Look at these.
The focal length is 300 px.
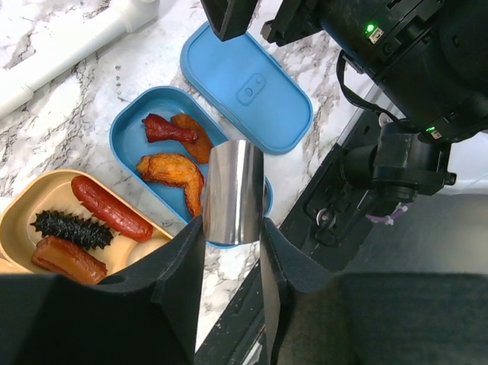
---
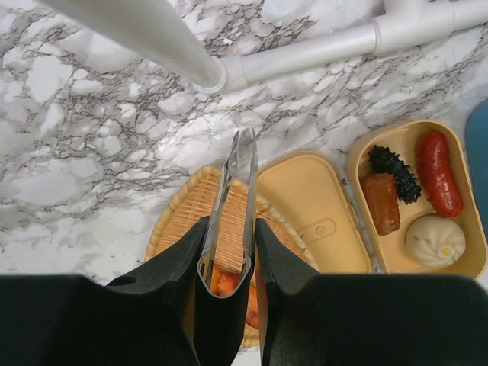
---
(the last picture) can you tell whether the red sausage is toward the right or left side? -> right
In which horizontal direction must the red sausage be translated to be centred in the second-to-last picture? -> right
